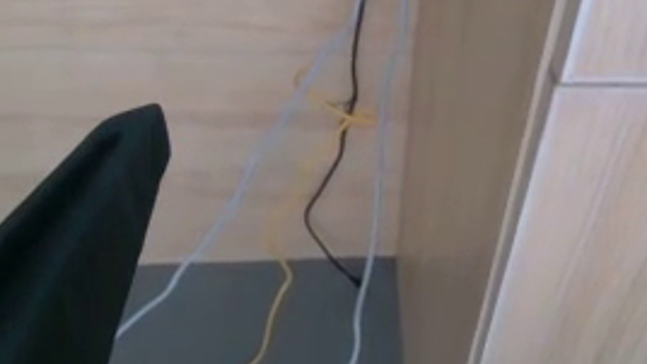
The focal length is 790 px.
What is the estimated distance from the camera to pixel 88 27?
0.922 m

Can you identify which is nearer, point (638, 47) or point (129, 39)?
point (638, 47)

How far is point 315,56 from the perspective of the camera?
0.943 metres

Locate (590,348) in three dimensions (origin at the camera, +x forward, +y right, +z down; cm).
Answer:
(57.7, 20.1, 12.7)

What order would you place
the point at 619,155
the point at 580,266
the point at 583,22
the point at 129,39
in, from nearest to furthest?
the point at 583,22 → the point at 619,155 → the point at 580,266 → the point at 129,39

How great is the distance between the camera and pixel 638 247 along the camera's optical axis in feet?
1.635

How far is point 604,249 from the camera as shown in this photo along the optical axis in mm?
500

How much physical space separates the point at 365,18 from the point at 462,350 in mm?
417

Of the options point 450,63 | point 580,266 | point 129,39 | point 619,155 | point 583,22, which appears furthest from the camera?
point 129,39

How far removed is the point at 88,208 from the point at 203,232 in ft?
3.638

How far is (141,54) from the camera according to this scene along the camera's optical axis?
95.0cm

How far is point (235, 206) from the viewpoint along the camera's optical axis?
115.7 centimetres

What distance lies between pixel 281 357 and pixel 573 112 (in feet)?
2.650

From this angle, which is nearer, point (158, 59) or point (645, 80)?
point (645, 80)

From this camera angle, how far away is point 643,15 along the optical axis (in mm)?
358

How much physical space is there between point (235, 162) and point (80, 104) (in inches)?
8.16

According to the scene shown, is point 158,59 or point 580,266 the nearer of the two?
point 580,266

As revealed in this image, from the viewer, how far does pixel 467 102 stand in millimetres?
597

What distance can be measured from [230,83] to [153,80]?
0.300 ft

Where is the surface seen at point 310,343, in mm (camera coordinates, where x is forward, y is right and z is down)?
(1148, -17, 236)

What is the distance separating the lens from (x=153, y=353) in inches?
45.58

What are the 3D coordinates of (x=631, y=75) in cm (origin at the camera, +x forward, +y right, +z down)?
(38.9, 15.8, -5.4)
